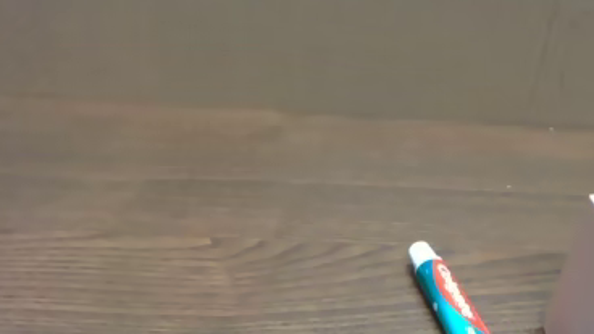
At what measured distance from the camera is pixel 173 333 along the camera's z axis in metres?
0.322

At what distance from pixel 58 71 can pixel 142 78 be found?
0.090 metres

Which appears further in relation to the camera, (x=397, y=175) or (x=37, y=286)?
(x=397, y=175)

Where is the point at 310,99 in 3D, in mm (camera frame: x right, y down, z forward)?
(18, -77, 608)

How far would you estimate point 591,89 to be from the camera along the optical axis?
571 mm

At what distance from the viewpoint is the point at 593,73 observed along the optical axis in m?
0.562

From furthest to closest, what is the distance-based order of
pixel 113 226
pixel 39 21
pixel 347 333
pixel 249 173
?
pixel 39 21, pixel 249 173, pixel 113 226, pixel 347 333

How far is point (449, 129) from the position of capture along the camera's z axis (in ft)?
1.917

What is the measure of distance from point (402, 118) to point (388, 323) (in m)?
0.330

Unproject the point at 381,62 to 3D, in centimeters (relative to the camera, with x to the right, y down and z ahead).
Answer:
(9.5, -11.5, 57.9)

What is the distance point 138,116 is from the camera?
0.595 m

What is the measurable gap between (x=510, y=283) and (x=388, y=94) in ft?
0.968

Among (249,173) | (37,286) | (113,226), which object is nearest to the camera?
(37,286)

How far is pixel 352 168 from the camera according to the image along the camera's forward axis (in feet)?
1.646

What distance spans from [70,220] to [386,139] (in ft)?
1.015

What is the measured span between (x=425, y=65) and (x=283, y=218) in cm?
26.2

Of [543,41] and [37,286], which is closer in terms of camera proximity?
[37,286]

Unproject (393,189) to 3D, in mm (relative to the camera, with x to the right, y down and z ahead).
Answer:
(88, 21, 469)

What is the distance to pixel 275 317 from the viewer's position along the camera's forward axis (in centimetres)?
33.3

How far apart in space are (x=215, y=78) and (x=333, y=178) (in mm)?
202

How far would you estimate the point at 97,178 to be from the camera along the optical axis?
480mm

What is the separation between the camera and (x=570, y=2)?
0.529m

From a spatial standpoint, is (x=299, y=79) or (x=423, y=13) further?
(x=299, y=79)
